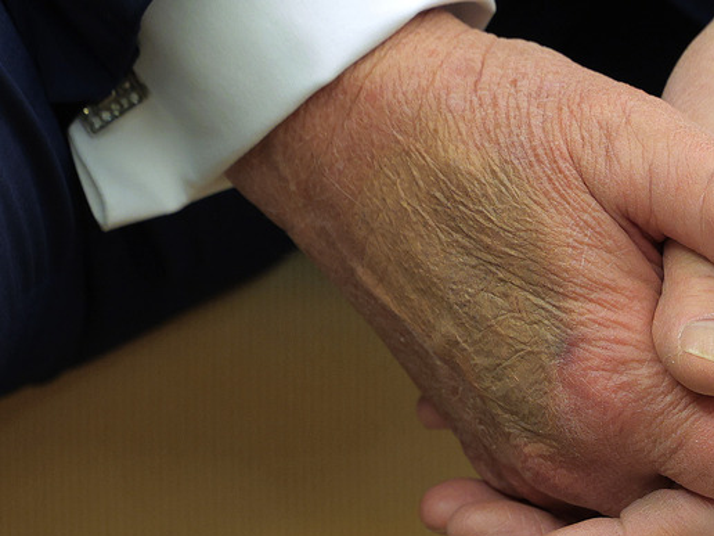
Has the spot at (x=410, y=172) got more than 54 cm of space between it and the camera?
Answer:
No
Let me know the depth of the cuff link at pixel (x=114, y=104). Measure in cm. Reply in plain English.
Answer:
The depth of the cuff link at pixel (x=114, y=104) is 37.4 cm.
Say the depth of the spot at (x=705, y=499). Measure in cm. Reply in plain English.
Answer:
The camera sees the spot at (x=705, y=499) at a depth of 33.5 cm.
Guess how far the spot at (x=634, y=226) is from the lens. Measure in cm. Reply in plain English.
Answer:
The z-distance from the camera to the spot at (x=634, y=226) is 33.8 cm.
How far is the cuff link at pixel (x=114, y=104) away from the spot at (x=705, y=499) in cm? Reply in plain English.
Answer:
The straight-line distance between the cuff link at pixel (x=114, y=104) and the spot at (x=705, y=499) is 17.5 cm.
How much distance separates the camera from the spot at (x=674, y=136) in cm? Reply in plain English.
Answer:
The estimated depth of the spot at (x=674, y=136) from the camera is 32.9 cm.
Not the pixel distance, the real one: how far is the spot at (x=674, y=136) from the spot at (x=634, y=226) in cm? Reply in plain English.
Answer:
The spot at (x=674, y=136) and the spot at (x=634, y=226) sit about 2.3 cm from each other.
